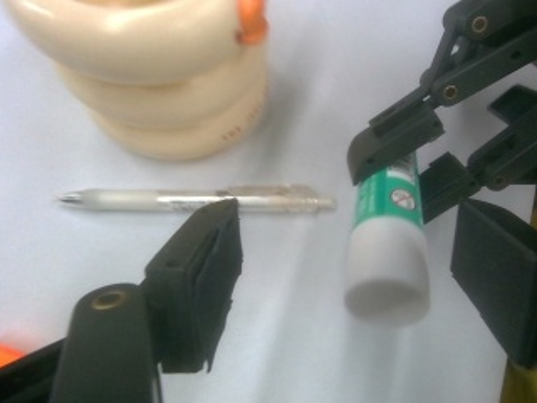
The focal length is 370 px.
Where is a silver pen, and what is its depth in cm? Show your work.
Location: (286, 197)
Opposite edges: (57, 198), (331, 198)
Size in pixels = 331 - 57 = 274 px
Physical size ≈ 14.6 cm
Distance = focal length · physical size / size in pixels = 370 · 14.6 / 274 = 19.7 cm
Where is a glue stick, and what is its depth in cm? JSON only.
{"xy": [378, 230], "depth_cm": 12.5}
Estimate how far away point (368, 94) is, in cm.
24.6
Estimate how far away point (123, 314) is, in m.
0.063
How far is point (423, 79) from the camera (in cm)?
13.7
